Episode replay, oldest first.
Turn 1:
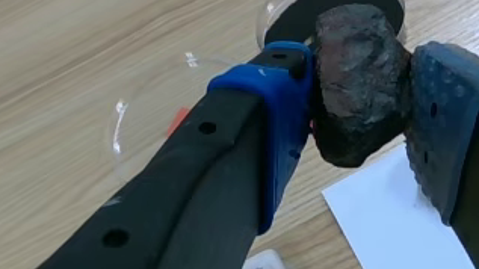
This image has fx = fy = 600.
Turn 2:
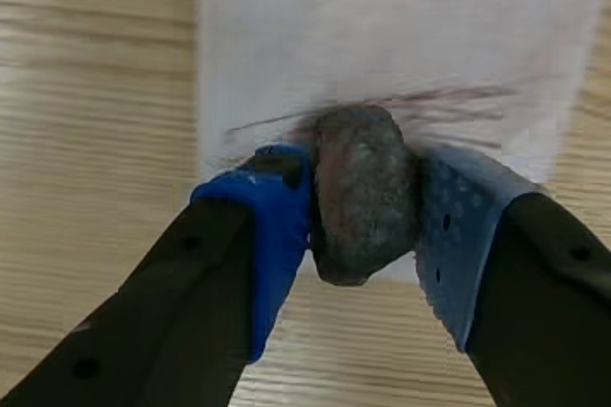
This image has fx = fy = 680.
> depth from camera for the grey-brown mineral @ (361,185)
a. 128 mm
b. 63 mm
a
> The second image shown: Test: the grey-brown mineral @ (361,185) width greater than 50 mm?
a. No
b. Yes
a
